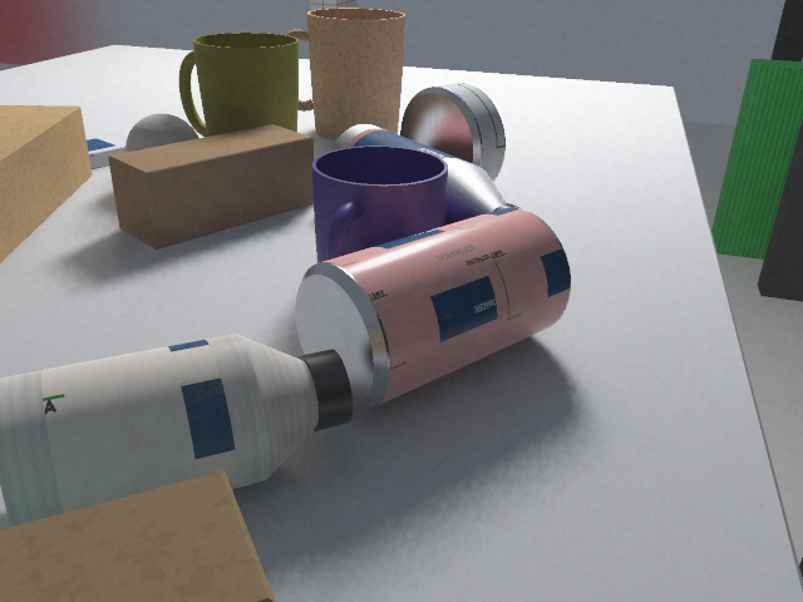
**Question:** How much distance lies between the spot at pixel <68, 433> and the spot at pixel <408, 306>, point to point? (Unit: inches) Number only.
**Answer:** 5.2

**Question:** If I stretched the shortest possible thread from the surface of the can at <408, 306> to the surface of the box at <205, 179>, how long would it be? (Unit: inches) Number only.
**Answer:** 6.9

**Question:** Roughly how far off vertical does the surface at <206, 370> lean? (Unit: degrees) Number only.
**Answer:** 69

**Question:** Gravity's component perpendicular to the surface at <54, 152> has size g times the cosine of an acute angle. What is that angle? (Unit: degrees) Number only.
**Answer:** 90

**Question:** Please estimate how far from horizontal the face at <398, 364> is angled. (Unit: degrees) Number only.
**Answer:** 89

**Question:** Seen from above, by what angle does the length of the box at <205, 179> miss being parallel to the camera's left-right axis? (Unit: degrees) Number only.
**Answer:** 45

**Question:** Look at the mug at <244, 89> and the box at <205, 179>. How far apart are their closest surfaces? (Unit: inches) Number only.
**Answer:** 0.6

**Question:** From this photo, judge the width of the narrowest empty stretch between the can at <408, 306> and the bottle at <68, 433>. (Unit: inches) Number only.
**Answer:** 0.4

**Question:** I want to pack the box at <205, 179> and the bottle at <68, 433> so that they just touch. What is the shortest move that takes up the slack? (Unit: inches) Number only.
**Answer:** 8.0

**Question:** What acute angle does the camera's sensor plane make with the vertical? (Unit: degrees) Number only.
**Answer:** 27

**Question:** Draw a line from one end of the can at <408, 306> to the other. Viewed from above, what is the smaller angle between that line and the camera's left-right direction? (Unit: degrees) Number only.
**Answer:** 40

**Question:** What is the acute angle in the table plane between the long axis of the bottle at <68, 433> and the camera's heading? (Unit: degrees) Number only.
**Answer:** 65

